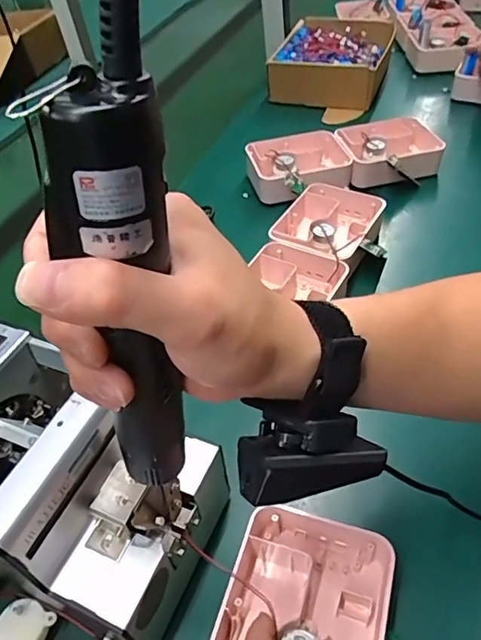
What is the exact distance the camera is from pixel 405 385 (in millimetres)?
280

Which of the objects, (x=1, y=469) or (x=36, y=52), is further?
(x=36, y=52)

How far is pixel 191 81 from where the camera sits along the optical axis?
1.17 meters

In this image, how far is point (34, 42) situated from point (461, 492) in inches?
46.36

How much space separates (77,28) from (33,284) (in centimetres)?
108.2

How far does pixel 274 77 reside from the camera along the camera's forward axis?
0.85 metres

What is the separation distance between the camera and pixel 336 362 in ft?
0.76

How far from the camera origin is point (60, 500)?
0.956 feet

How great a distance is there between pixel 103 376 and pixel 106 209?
7.4 cm

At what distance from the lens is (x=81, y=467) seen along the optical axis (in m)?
0.30

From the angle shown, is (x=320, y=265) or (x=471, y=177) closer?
(x=320, y=265)

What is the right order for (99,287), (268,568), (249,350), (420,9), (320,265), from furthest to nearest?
(420,9), (320,265), (268,568), (249,350), (99,287)

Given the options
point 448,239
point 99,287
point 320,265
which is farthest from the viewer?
point 448,239

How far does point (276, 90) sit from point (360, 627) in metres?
0.78

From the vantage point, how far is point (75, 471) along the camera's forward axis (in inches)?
11.81

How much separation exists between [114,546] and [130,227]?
22.8 centimetres

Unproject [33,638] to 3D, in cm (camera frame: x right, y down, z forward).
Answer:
(-13.5, 20.8, 33.7)

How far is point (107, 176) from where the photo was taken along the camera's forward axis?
160mm

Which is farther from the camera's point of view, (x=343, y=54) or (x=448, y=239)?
(x=343, y=54)

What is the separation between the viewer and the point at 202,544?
0.36m

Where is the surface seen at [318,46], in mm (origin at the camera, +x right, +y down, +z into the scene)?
(127, -446, 840)

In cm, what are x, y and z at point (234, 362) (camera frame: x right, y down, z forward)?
(-0.2, 1.7, 20.1)

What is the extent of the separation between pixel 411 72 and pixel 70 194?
0.94m
